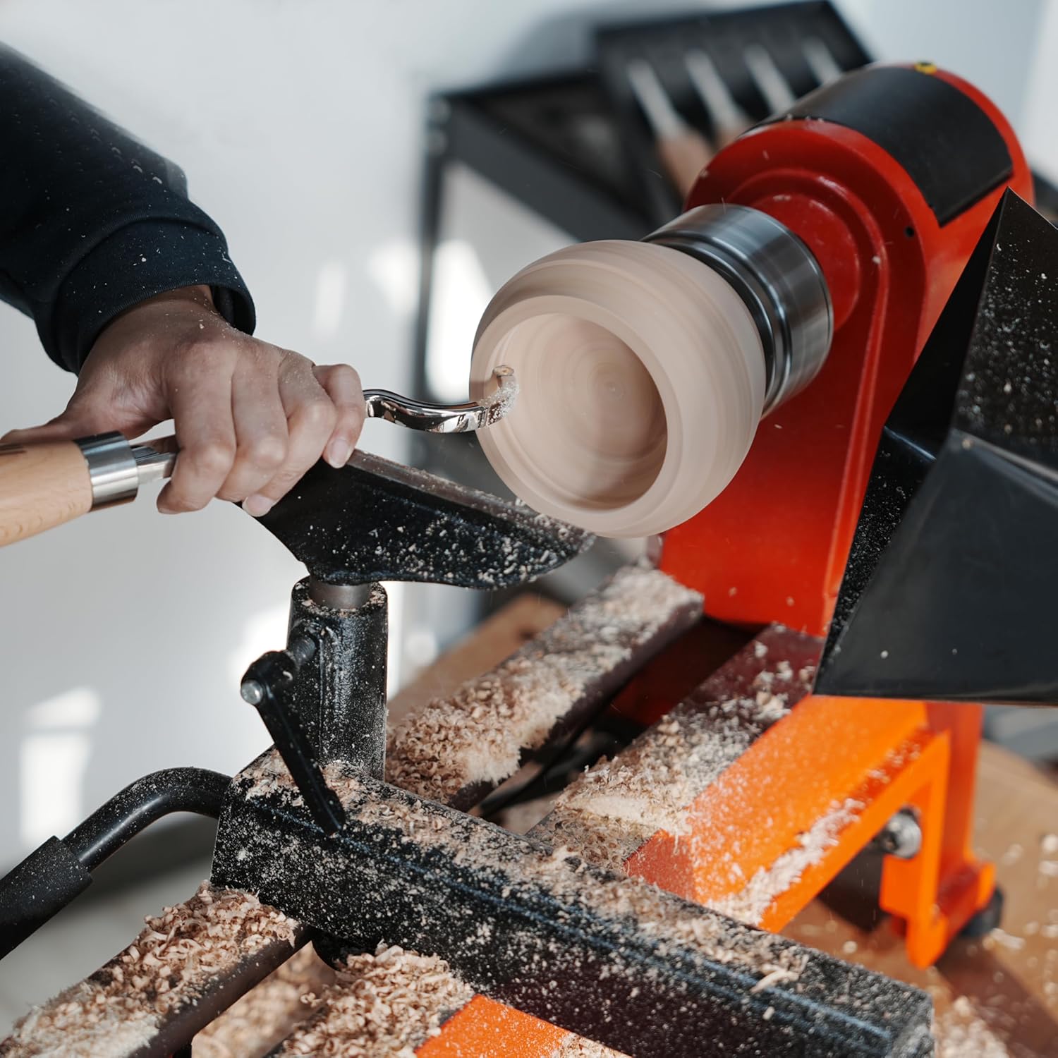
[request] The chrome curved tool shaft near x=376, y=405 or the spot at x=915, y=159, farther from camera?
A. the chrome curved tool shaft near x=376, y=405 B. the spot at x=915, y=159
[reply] B.
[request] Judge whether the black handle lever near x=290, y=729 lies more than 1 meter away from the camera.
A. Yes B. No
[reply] B.
